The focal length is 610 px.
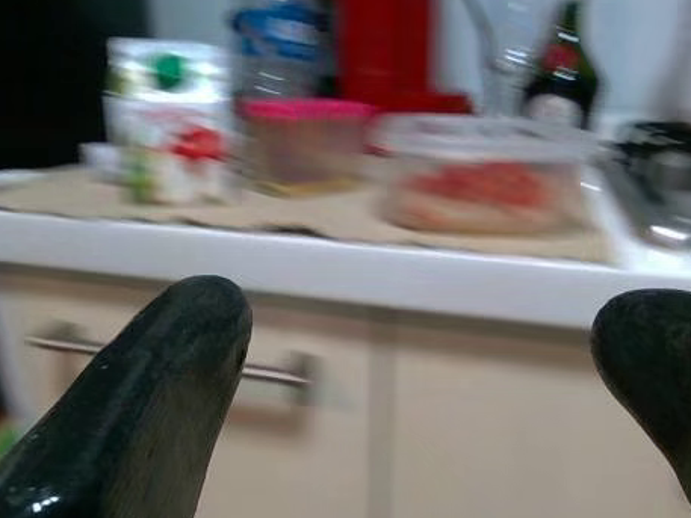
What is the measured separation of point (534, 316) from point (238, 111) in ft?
0.848

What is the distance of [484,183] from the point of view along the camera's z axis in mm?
345

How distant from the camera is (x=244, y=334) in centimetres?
10.1

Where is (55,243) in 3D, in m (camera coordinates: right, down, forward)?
(-0.189, -0.010, 0.415)

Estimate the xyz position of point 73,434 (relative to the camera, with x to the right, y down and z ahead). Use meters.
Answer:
(-0.027, 0.017, 0.062)

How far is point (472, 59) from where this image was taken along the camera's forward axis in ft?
2.497

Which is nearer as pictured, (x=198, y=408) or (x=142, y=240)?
(x=198, y=408)

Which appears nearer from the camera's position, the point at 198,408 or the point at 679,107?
the point at 198,408

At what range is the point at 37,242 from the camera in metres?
0.419

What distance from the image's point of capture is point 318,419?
0.406 m

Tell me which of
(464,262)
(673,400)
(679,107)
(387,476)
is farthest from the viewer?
(679,107)

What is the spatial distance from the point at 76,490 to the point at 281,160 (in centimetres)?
41.2

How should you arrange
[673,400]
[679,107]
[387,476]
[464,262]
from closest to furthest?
1. [673,400]
2. [464,262]
3. [387,476]
4. [679,107]

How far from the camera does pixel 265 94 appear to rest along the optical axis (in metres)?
0.511

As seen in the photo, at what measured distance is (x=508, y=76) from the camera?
714 millimetres

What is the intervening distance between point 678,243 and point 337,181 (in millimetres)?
246

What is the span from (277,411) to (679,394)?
0.357 meters

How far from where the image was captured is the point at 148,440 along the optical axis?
0.066 meters

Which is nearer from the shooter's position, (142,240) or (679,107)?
(142,240)

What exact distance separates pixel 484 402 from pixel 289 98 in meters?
0.298

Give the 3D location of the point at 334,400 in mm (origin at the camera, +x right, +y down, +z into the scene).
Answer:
(-7, 92, 398)

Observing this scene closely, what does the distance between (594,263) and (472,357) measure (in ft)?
0.294

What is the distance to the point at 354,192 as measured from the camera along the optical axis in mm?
476
